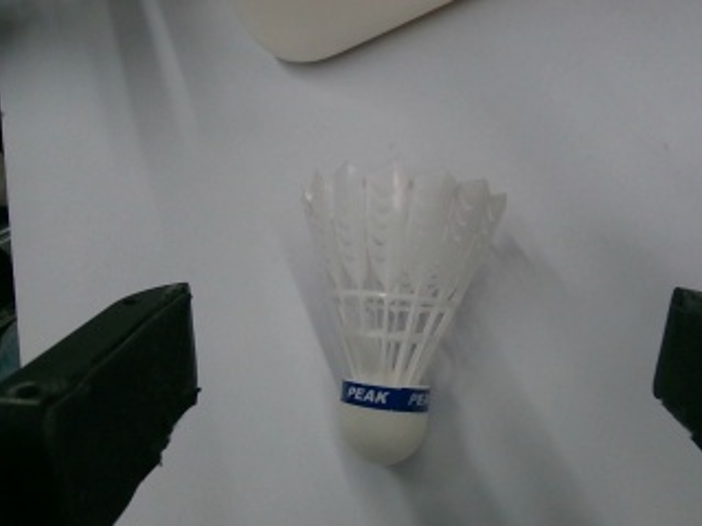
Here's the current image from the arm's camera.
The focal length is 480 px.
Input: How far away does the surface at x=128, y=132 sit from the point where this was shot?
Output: Seen from the camera, the surface at x=128, y=132 lies at a depth of 24.4 centimeters.
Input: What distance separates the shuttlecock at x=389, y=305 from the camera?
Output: In camera coordinates, the shuttlecock at x=389, y=305 has a depth of 12.9 centimeters.
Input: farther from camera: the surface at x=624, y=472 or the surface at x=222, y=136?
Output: Of the surface at x=624, y=472 and the surface at x=222, y=136, the camera is farther from the surface at x=222, y=136.
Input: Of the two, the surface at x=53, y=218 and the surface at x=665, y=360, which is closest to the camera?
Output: Between the surface at x=53, y=218 and the surface at x=665, y=360, the one more in the foreground is the surface at x=665, y=360.
